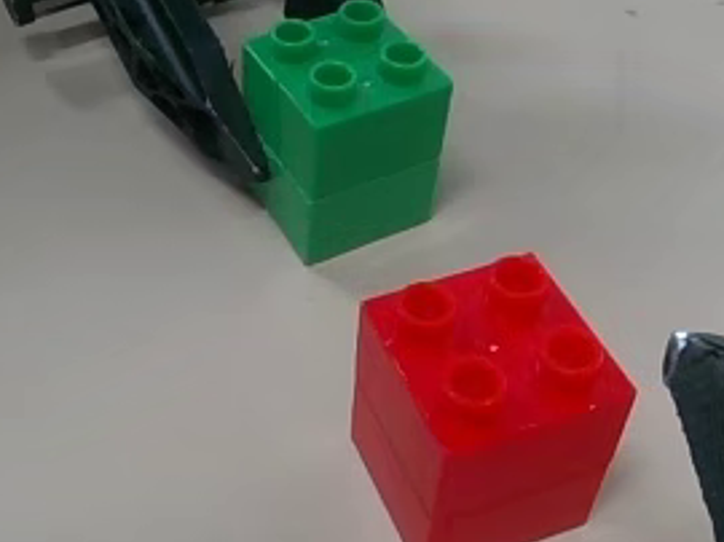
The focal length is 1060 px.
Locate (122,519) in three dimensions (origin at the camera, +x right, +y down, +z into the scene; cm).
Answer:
(-4.1, 4.2, 17.7)

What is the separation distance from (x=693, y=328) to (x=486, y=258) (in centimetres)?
4.1

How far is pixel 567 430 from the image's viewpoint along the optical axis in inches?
6.12

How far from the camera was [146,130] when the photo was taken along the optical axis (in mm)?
251

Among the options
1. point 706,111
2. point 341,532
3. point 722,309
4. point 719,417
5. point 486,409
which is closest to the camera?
point 719,417

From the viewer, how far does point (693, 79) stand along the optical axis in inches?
10.53

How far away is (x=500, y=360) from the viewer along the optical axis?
6.27 inches

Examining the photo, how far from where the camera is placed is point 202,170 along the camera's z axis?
0.790 feet

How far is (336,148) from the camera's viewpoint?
203 mm

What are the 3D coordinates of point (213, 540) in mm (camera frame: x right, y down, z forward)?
(-25, 45, 176)

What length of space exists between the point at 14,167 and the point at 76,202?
0.067 feet

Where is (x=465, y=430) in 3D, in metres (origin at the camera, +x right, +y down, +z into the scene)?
(0.014, 0.022, 0.151)

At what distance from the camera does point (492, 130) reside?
254 millimetres

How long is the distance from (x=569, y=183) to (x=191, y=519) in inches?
4.50

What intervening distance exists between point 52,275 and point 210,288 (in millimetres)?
34

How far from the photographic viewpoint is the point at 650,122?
256mm

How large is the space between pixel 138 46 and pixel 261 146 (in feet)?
0.134

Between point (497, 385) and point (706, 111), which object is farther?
point (706, 111)

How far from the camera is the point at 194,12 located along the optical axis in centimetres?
23.4

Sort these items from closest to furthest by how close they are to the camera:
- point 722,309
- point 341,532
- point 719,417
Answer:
point 719,417
point 341,532
point 722,309

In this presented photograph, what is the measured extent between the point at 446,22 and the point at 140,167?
3.73 inches

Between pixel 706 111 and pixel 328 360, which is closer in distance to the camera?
pixel 328 360

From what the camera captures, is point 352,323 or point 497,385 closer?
point 497,385
